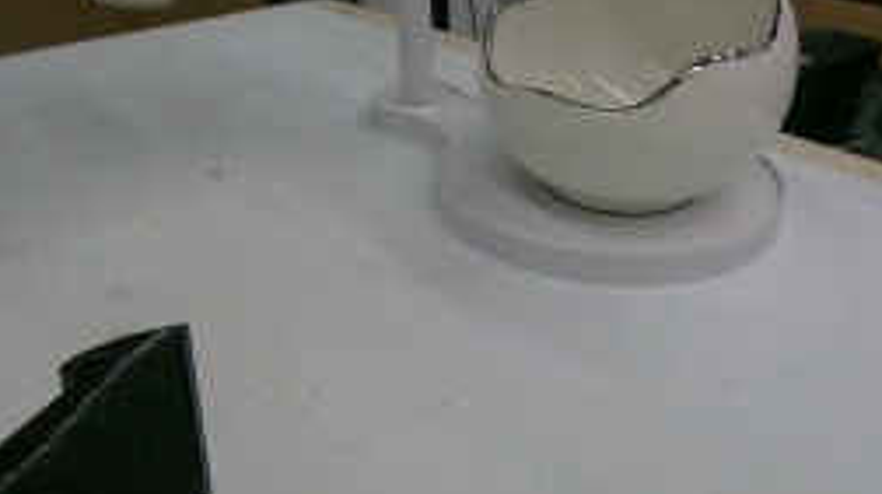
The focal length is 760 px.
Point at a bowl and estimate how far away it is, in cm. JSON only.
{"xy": [638, 50], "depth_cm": 36.7}
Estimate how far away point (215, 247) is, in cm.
33.8
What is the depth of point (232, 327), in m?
0.288
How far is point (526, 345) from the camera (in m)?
0.279
